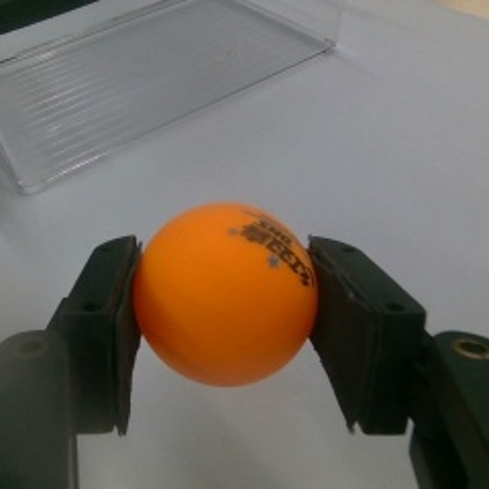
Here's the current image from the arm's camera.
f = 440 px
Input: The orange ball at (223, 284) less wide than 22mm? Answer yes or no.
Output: no
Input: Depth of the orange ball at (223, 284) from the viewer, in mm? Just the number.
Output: 75
